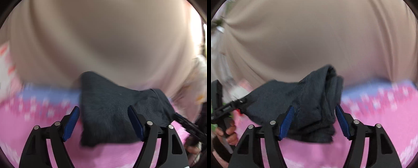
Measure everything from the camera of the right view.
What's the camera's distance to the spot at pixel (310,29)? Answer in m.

0.221 m or so.

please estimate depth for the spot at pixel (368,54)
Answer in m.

Its depth is about 0.236 m.

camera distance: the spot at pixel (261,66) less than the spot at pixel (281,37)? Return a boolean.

false

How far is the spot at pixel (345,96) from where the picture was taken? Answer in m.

Approximately 0.415 m.

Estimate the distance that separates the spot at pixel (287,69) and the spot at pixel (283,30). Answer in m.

The distance is about 0.168 m.

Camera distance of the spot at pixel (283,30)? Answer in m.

That's 0.235 m.

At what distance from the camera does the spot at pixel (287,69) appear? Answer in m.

Somewhere near 0.339 m.

